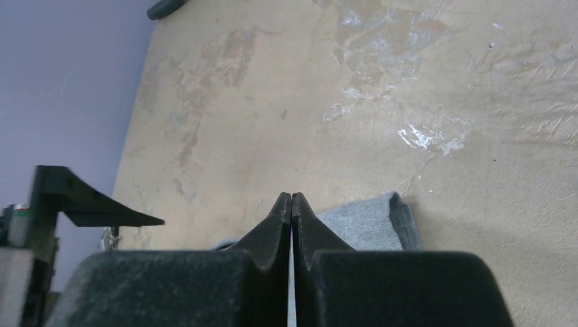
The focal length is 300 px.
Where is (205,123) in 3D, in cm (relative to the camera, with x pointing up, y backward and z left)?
(6.2, -40.9, 12.3)

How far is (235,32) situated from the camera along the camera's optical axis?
399 mm

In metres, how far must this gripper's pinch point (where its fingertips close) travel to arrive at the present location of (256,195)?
0.166

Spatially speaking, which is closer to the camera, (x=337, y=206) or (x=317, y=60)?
(x=337, y=206)

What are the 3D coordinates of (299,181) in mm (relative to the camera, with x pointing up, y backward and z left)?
(-12, -274, -5)

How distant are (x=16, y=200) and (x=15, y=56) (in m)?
0.265

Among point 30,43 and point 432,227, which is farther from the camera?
point 30,43

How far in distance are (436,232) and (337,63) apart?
0.547 feet

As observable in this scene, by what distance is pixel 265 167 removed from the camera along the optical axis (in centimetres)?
31.0

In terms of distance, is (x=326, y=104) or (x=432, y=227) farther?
(x=326, y=104)

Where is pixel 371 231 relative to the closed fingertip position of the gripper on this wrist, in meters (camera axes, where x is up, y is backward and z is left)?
(-0.029, -0.057, -0.055)

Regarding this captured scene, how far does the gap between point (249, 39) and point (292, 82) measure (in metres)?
0.115

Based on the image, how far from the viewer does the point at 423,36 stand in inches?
8.54

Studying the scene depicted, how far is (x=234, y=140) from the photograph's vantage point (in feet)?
1.167

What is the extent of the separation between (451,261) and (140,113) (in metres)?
0.658

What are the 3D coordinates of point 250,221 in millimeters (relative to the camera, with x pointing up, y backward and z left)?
(-56, -310, 46)

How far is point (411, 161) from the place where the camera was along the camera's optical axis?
0.207 meters

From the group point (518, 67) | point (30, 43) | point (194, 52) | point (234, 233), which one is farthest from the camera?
point (30, 43)

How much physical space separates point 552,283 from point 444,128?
0.335ft

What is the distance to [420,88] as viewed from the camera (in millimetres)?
212

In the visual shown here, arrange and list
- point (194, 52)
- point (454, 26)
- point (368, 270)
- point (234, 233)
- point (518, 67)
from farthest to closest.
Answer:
1. point (194, 52)
2. point (234, 233)
3. point (454, 26)
4. point (518, 67)
5. point (368, 270)

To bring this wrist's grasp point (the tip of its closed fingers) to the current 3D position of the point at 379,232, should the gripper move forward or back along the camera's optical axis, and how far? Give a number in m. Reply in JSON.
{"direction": "forward", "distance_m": 0.053}

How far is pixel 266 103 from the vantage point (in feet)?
1.073

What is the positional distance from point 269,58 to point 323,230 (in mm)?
286

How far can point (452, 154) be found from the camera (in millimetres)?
190

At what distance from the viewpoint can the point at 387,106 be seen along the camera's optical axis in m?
0.227

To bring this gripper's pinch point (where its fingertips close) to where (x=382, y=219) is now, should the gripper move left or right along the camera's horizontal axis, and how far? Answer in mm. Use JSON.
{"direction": "right", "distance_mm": 62}
